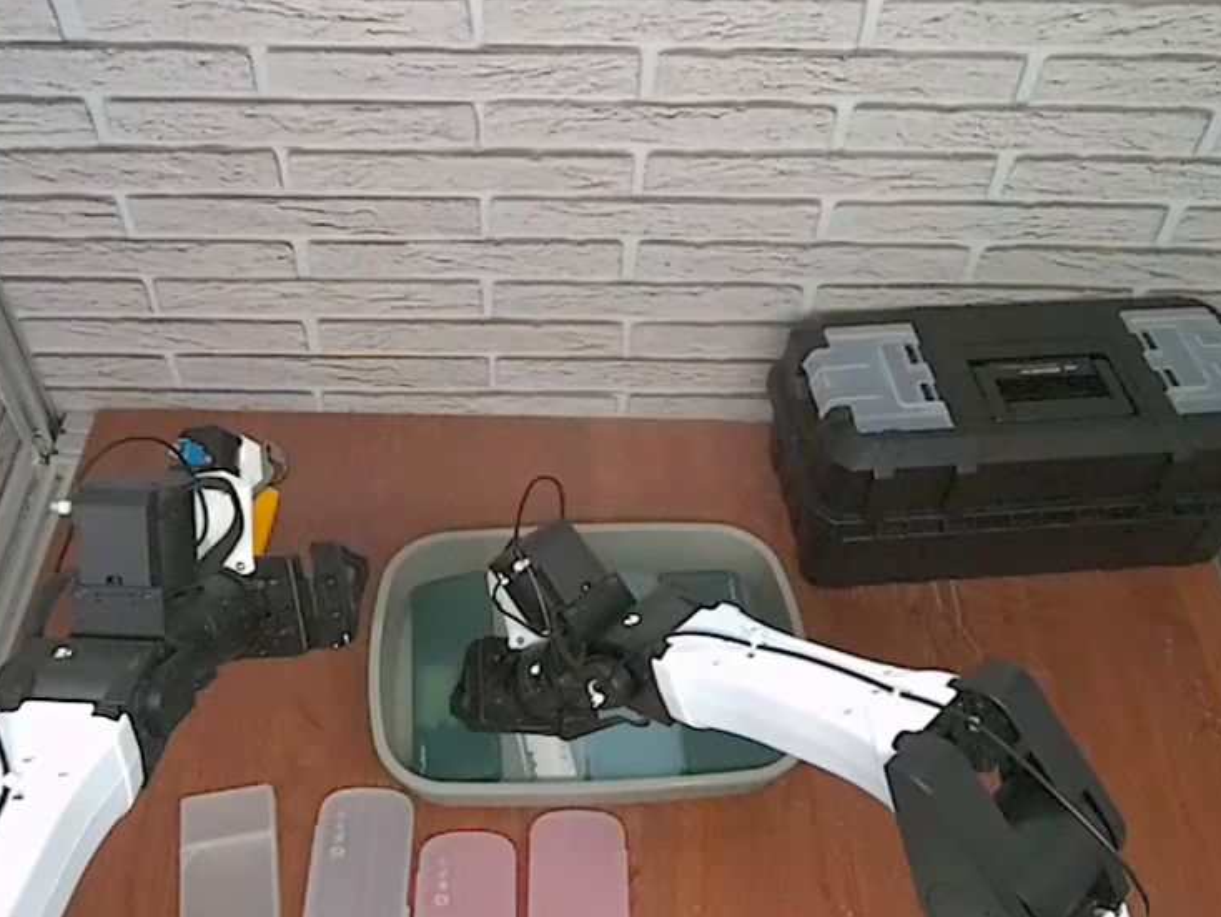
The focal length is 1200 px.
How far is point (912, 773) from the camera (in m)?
0.564
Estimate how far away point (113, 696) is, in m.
0.572
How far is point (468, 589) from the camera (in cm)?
107.9
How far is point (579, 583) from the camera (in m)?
0.787
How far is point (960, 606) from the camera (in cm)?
109.6
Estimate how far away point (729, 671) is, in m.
0.684
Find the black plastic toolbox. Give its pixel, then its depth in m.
(1043, 445), 0.991 m
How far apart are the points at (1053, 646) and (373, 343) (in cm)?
70.3
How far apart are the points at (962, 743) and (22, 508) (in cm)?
98.0
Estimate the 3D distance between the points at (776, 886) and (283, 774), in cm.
40.4
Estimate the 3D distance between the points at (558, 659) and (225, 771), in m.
0.339
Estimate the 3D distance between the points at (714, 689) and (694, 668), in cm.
2.3
